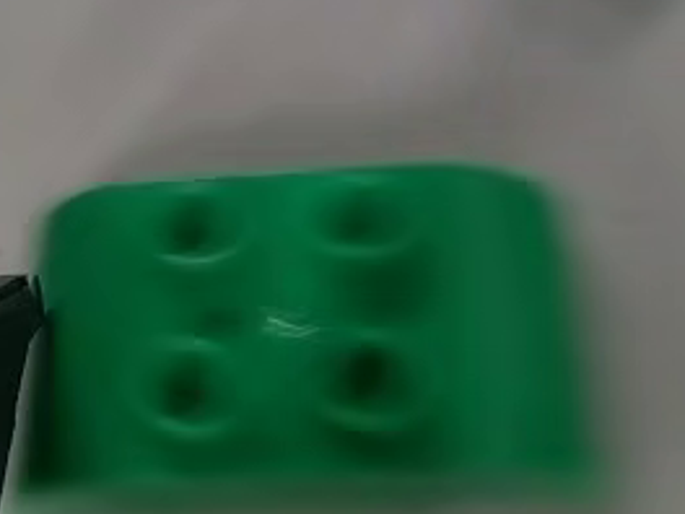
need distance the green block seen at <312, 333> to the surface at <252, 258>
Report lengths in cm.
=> 1.0
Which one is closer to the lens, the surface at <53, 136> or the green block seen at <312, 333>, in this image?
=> green block seen at <312, 333>
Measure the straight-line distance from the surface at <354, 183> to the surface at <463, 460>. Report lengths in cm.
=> 3.0
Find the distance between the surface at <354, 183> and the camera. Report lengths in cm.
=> 10.5
